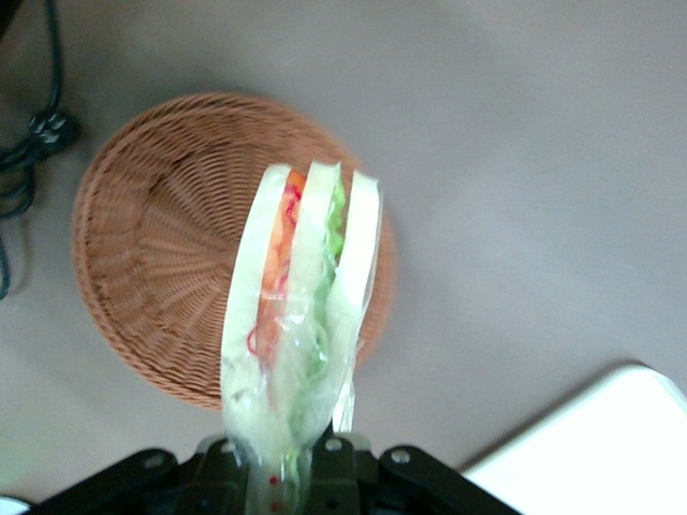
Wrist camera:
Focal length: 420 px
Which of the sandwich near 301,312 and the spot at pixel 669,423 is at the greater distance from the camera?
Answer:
the spot at pixel 669,423
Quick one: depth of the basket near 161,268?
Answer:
approx. 41.7 centimeters
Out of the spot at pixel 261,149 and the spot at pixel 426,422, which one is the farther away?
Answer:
the spot at pixel 426,422
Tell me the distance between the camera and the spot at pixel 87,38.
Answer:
approx. 38.2 centimeters
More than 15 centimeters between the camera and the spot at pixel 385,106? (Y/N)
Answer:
Y
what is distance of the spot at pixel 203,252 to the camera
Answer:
approx. 40.9 centimeters
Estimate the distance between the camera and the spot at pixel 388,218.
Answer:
approx. 40.1 centimeters
